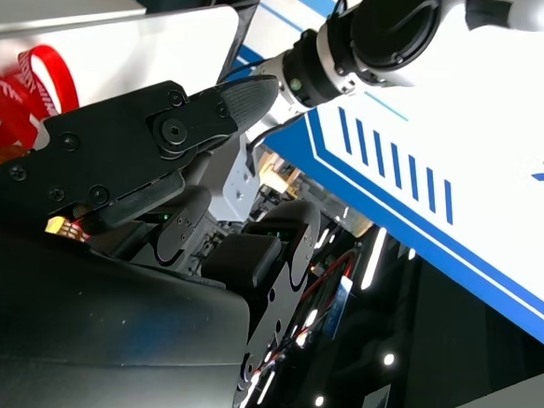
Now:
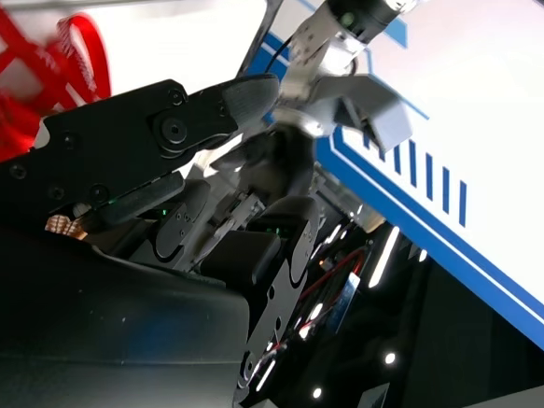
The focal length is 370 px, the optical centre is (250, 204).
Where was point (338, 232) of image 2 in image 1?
[326, 237]
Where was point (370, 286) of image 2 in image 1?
[363, 288]
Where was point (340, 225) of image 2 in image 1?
[327, 229]
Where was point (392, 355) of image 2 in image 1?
[390, 356]
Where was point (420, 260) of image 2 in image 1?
[409, 258]
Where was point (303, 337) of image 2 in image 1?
[301, 345]
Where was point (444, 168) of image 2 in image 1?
[428, 168]
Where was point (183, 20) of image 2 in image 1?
[153, 39]
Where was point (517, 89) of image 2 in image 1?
[491, 86]
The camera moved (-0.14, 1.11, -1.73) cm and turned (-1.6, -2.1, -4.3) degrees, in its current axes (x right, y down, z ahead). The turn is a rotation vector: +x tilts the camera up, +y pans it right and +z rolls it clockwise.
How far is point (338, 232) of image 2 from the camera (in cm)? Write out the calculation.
In image 1: (326, 237)
Lens distortion: small
Corrected for the turn = (326, 237) rotated by (1.6, 2.1, 4.3) degrees = (338, 233)
Shift in y = 233 - 232 = 1 px, too small to triangulate
Depth by eye ≈ 487.3 cm
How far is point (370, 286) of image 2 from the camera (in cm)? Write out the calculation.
In image 1: (363, 288)
Lens distortion: small
Corrected for the turn = (363, 288) rotated by (1.6, 2.1, 4.3) degrees = (371, 287)
Shift in x = 371 - 370 = 1 px, too small to triangulate
Depth by eye ≈ 426.6 cm
